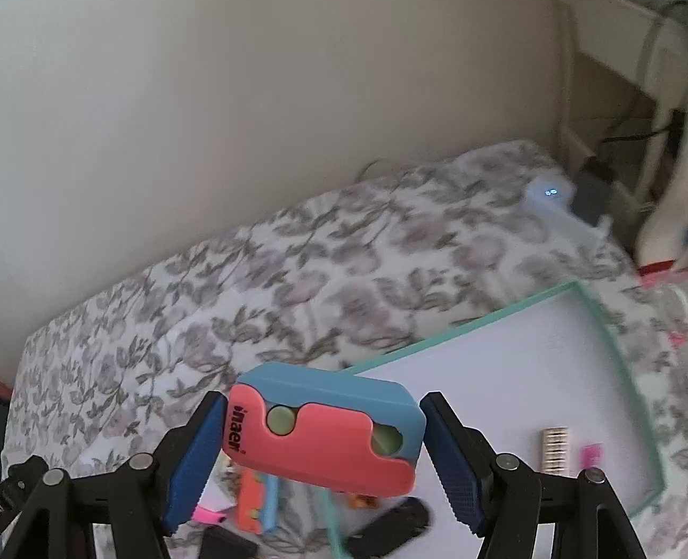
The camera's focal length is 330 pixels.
As the crow flies, the surface at <408, 348> to the surface at <440, 443> is 0.200 metres.
Looking at the surface at <231, 327> and the surface at <440, 443>, the one further back is the surface at <231, 327>.
The distance from the camera to the surface at <408, 348> is 0.282 metres.
Seen from the camera, the surface at <571, 261> lies at a depth of 0.310 metres.
The surface at <268, 351> and the surface at <231, 327> sit about 0.068 metres from each other.
The estimated distance from the surface at <406, 312> to the surface at <571, 261> is 0.206 metres.
The distance between the lens and the surface at <406, 312> is 0.335 metres.
The distance from the camera to the surface at <63, 163> is 0.355 metres.
